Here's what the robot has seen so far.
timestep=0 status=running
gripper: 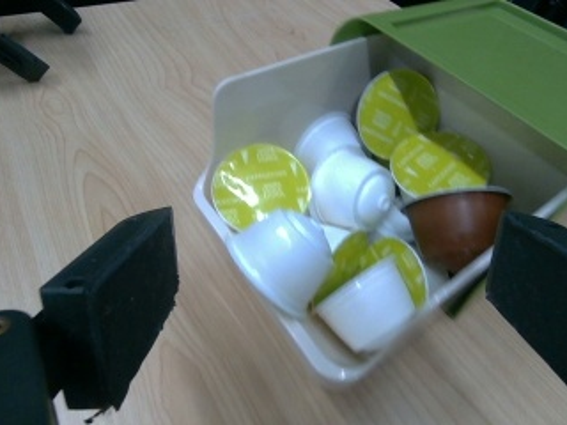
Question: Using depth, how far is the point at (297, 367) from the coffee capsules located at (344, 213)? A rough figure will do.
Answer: That's roughly 0.09 metres.

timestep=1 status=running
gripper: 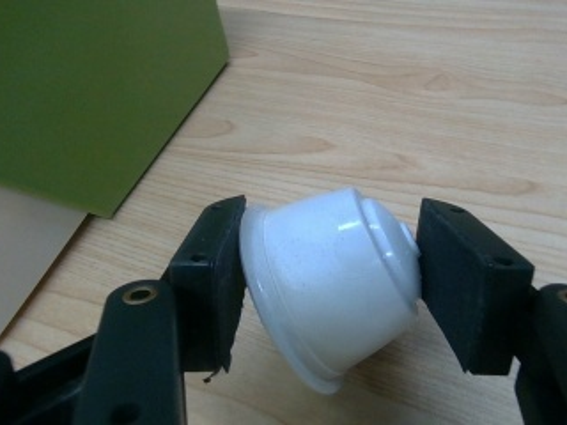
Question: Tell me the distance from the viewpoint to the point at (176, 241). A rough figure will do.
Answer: It's roughly 0.15 metres from the lens.

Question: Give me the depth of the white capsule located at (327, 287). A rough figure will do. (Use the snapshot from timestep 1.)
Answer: The depth is 0.08 metres.

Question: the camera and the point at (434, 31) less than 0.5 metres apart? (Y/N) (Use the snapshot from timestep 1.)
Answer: Y

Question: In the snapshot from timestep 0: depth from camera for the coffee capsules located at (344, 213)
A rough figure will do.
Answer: Around 0.21 metres.

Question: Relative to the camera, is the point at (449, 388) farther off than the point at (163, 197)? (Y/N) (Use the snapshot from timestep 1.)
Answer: N

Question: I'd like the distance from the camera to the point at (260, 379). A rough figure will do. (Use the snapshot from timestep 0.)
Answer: About 0.21 metres.

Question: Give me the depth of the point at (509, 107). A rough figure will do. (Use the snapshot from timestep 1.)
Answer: 0.17 metres from the camera.

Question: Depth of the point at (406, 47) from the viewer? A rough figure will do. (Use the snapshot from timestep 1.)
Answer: Depth: 0.21 metres.

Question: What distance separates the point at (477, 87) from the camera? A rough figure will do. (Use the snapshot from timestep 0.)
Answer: That's 0.17 metres.

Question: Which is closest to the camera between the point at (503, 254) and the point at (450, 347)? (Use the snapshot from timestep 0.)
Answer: The point at (503, 254).

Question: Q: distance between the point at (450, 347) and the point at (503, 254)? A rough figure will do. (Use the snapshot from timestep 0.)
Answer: roughly 0.17 metres

